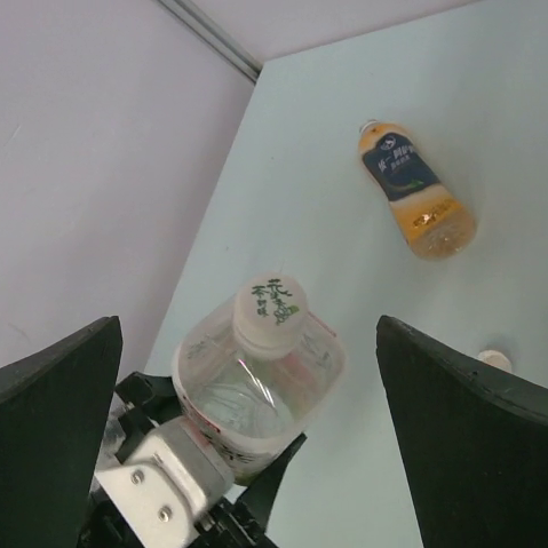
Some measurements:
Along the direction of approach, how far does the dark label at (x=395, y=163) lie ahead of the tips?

~33 centimeters

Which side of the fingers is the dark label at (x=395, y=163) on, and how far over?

right 16 centimeters

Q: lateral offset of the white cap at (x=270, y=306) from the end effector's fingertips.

right 1 centimeter

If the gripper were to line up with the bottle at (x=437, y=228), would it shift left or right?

right

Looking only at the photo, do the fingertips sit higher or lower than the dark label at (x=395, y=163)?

lower

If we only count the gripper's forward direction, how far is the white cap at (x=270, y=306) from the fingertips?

~3 centimeters

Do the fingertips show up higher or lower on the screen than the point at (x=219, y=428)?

higher

